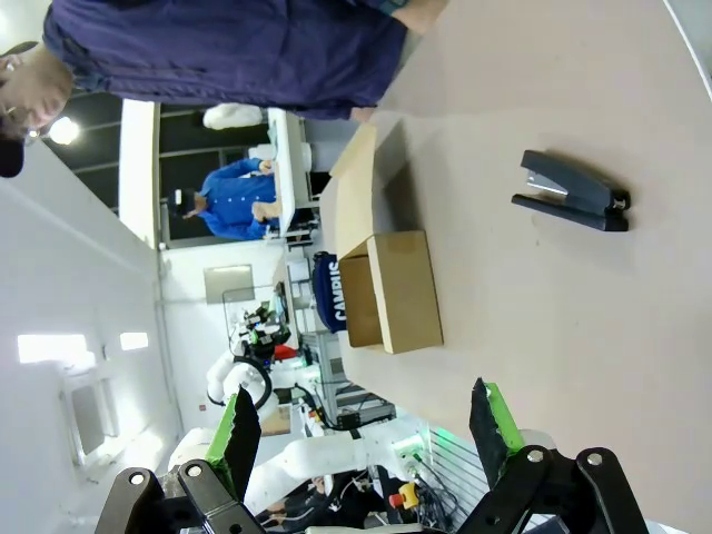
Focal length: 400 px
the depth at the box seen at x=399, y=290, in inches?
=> 23.6 inches
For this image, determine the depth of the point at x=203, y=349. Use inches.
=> 237.6 inches
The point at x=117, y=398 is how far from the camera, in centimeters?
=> 336.2 centimeters
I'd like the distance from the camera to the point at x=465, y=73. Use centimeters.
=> 44.8 centimeters
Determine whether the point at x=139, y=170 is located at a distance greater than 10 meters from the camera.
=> nope
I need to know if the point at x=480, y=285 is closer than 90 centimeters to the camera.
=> yep
